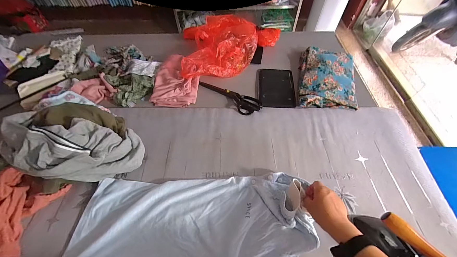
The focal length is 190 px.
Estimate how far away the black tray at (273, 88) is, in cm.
80.8
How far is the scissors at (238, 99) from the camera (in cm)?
76.9
